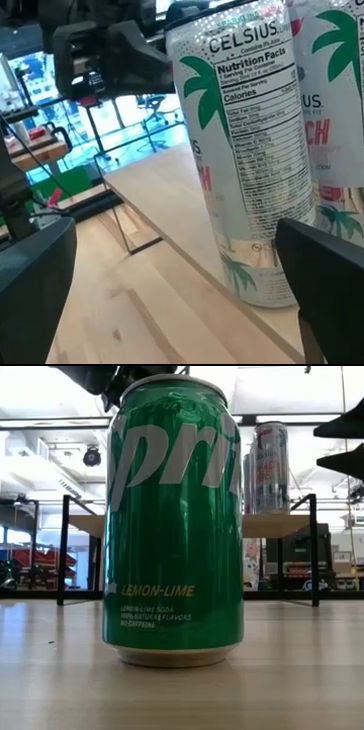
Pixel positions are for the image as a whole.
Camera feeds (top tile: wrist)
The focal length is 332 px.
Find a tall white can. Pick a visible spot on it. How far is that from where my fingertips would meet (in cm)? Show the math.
Where the fingertips would meet: at (186, 238), depth: about 10.9 cm
Tall white can: at (257, 152), depth: about 14.6 cm
Forward = object depth - fingertip depth = 14.6 - 10.9 = 3.7 cm
Right of the fingertips: about 3.5 cm
Down from the fingertips: about -3.2 cm
Distance = sqrt(forward^2 + right^2 + down^2) = sqrt(3.7^2 + 3.5^2 + (-3.2)^2) = 6.0 cm
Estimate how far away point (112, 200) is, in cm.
76.1
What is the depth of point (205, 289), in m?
0.426
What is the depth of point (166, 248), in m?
0.540
